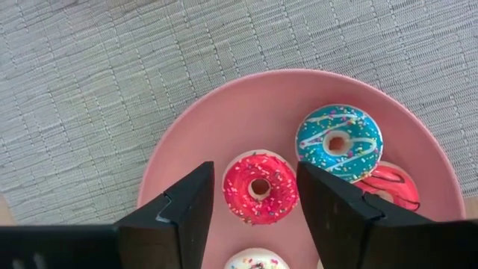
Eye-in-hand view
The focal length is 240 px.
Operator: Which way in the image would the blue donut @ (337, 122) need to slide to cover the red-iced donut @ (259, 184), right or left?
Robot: left
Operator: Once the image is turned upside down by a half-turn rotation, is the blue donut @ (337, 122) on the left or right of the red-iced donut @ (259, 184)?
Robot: left
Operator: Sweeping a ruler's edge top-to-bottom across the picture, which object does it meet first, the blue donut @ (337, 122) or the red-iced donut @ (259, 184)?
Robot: the blue donut
